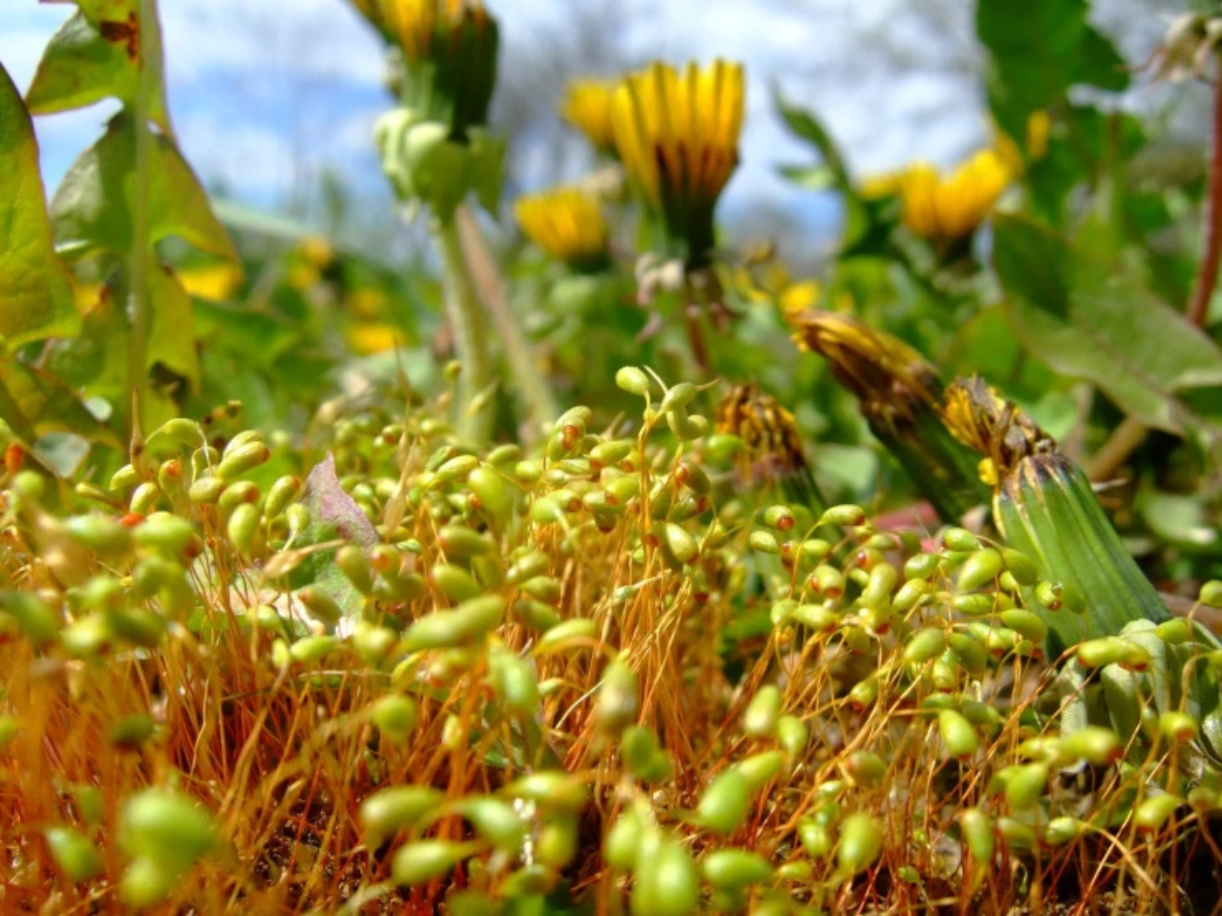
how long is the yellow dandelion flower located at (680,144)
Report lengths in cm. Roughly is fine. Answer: approx. 2cm
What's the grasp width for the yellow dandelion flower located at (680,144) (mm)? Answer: approx. 12mm
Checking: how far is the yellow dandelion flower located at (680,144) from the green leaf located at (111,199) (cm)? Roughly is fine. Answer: approx. 6cm
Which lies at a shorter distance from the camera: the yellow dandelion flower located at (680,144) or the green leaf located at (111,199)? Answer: the green leaf
